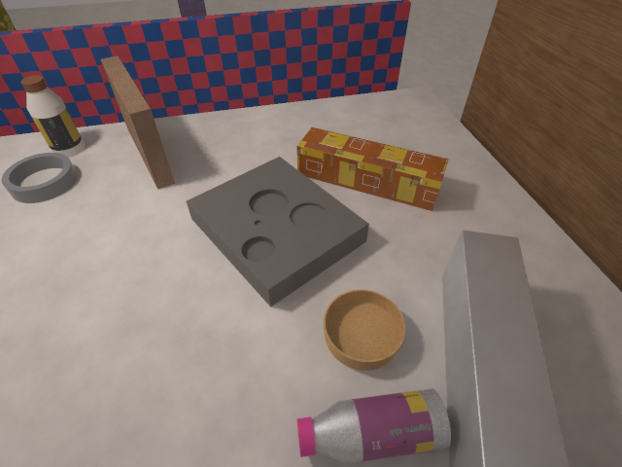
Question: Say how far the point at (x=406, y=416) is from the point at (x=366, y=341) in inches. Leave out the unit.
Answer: 4.0

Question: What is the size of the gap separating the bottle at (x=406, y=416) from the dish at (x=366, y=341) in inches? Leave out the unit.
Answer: 1.3

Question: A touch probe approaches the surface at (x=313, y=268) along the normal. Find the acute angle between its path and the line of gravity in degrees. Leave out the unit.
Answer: 90

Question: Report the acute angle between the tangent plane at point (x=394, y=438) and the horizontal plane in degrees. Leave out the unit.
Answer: 40

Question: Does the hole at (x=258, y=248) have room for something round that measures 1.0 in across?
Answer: Yes

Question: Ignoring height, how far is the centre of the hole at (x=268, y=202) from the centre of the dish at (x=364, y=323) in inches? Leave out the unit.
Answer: 8.4

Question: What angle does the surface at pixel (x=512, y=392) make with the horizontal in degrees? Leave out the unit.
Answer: 0

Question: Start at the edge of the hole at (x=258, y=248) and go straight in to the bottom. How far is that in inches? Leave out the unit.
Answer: 0.3

